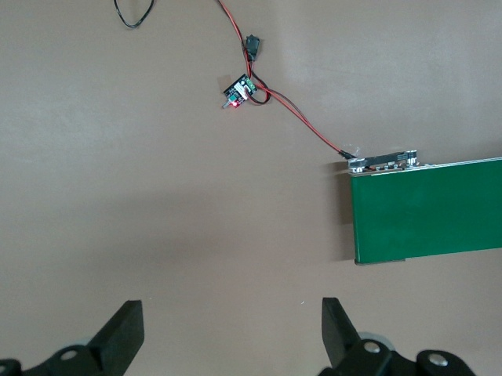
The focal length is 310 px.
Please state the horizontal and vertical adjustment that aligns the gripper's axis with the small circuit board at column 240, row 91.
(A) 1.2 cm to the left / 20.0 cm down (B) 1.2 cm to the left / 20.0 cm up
B
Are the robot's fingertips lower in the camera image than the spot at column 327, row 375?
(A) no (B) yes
A
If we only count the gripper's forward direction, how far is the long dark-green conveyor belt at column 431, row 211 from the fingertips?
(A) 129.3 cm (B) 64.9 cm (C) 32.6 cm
C
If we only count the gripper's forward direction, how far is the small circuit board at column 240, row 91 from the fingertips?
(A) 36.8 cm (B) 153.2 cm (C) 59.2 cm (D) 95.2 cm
A
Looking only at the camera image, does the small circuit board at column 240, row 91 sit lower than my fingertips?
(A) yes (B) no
B
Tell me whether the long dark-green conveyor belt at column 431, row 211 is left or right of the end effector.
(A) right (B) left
A
